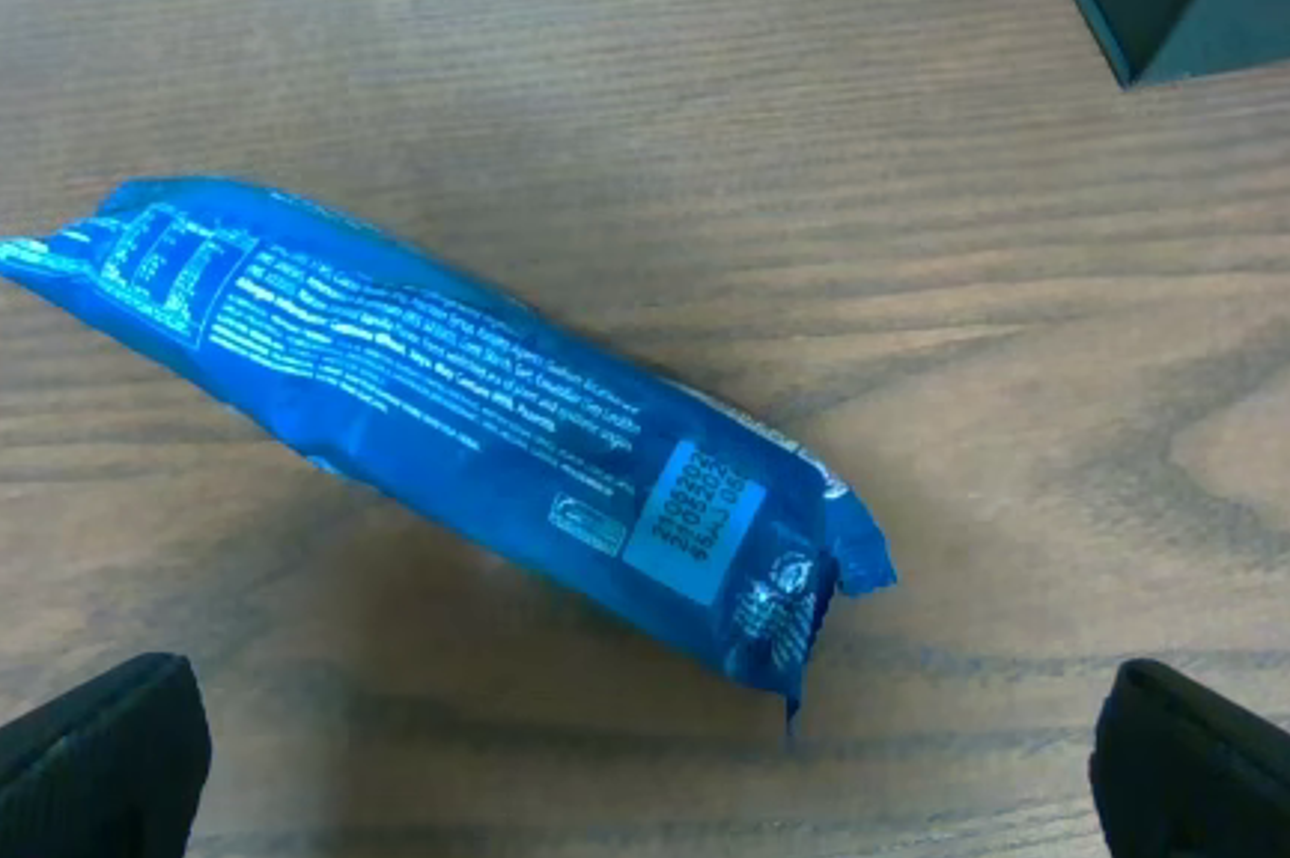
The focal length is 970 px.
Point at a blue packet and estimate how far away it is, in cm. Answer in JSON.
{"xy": [400, 370], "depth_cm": 17.5}
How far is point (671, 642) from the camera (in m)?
0.167
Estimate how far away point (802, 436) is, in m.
0.211
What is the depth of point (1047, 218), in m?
0.234
